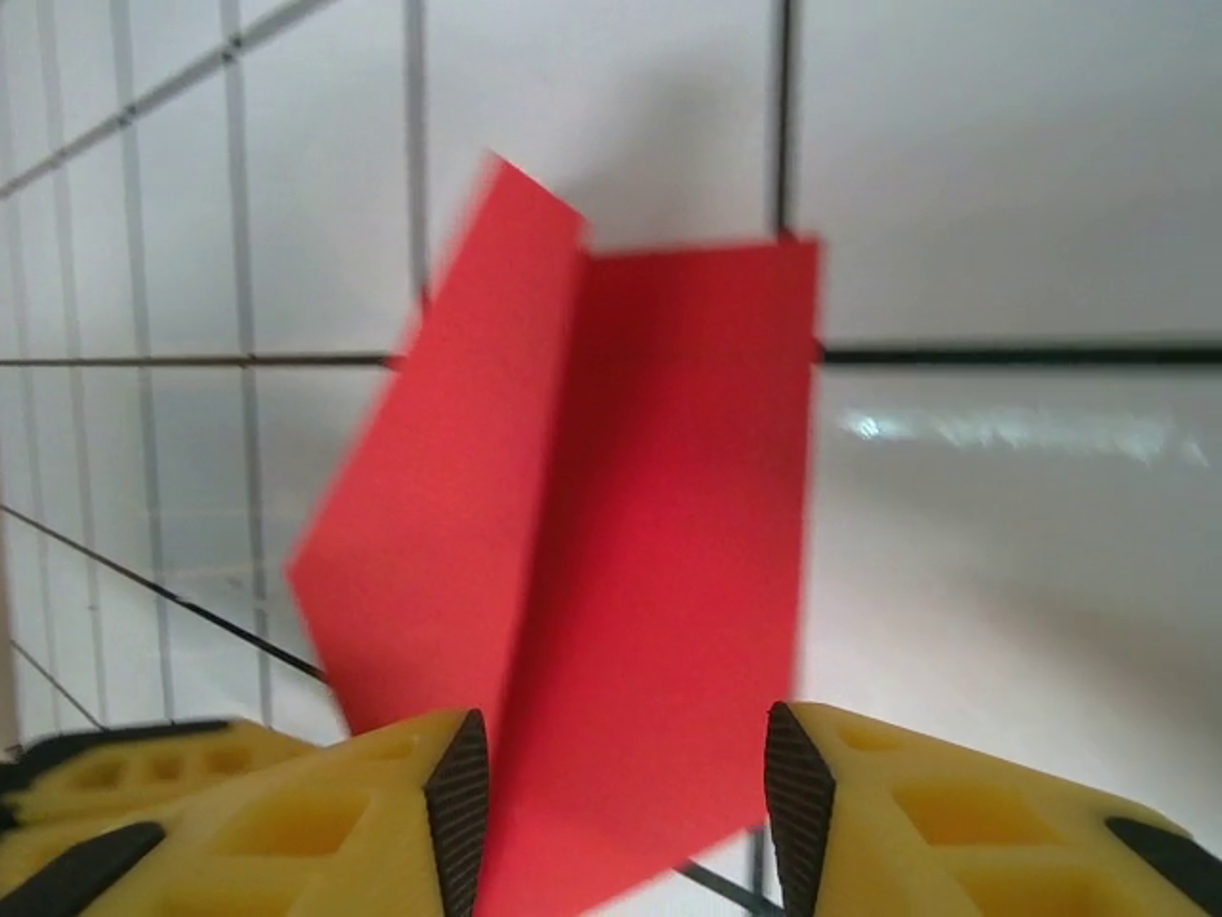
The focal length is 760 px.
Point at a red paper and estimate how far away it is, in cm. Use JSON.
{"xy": [608, 606], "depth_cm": 15.4}
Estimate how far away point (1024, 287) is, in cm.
10.1
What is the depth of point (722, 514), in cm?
13.6
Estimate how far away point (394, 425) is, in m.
0.131
